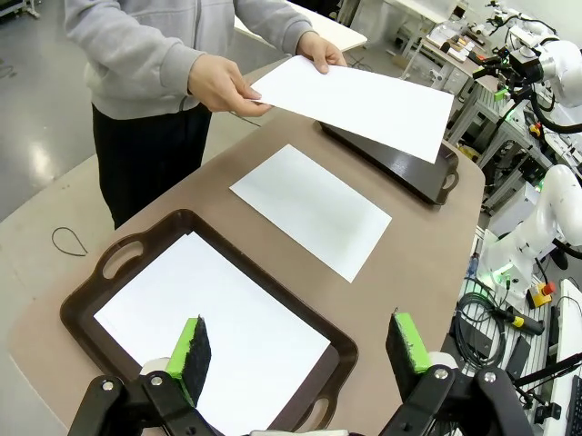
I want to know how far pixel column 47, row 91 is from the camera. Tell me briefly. It's 74.6 in away.
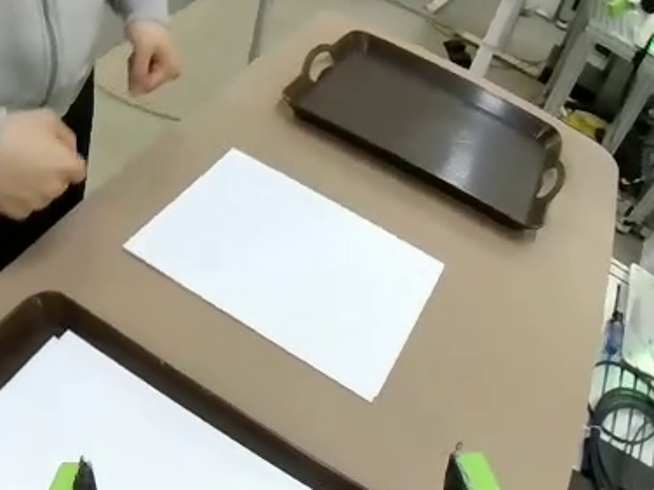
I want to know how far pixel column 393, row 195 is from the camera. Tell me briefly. It's 31.2 in away.
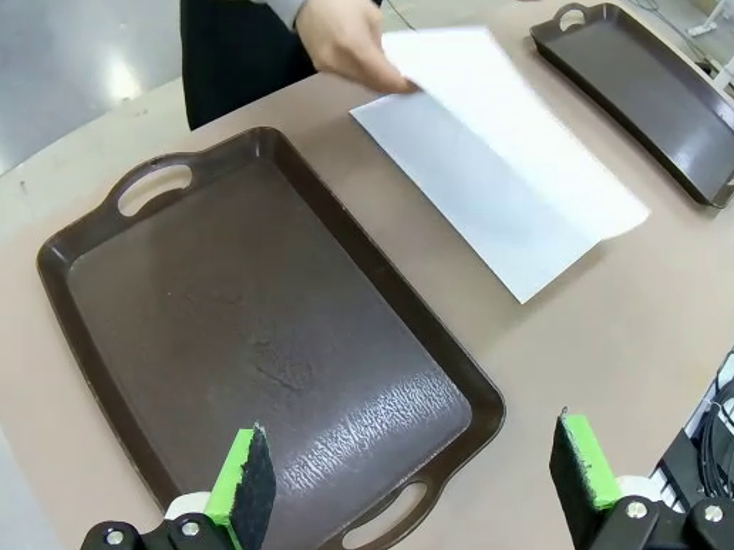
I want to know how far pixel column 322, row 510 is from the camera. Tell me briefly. It's 15.3 in away.
